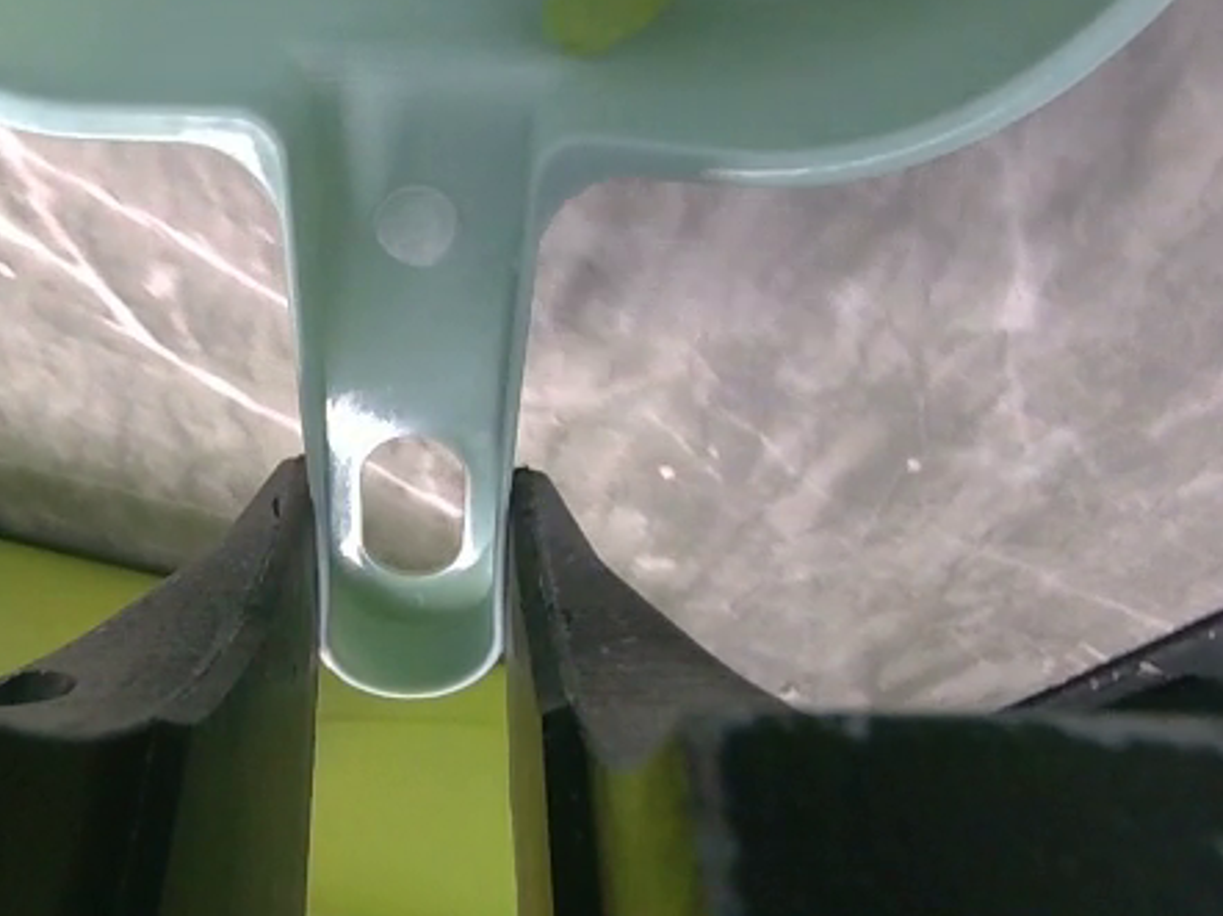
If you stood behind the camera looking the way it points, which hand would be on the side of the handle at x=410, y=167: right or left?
left
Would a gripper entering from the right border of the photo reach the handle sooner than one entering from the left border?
no
